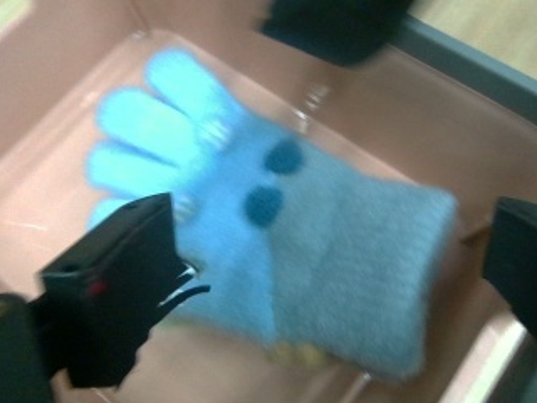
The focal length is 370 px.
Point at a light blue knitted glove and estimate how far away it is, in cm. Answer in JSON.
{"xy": [312, 239], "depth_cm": 11.7}
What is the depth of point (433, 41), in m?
0.118
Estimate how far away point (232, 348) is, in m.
0.171
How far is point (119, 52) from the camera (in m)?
0.235
